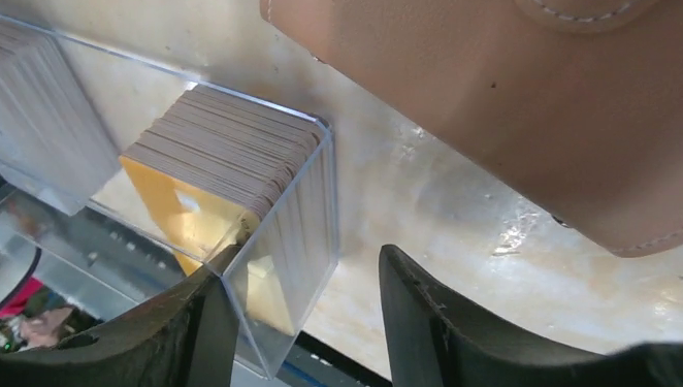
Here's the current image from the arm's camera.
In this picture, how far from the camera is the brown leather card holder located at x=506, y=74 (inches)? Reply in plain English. The distance from the camera to the brown leather card holder located at x=506, y=74 is 3.4 inches.
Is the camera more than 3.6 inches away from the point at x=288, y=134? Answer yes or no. Yes.
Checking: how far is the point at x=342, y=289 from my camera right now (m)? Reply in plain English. The point at x=342, y=289 has a depth from the camera of 0.236 meters.
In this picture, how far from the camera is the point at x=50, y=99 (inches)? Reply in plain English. Along the camera's viewing axis, the point at x=50, y=99 is 7.8 inches out.
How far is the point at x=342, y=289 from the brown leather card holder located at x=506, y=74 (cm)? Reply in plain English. A string stretched from the point at x=342, y=289 to the brown leather card holder located at x=506, y=74 would measure 17.0 centimeters.
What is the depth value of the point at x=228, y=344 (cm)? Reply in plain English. The point at x=228, y=344 is at a depth of 12.0 centimeters.
